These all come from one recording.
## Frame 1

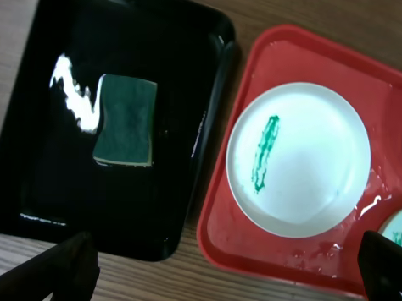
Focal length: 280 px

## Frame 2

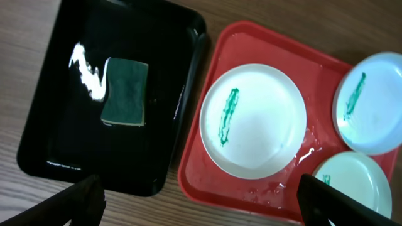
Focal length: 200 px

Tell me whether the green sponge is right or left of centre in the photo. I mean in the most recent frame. left
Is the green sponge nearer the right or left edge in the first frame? left
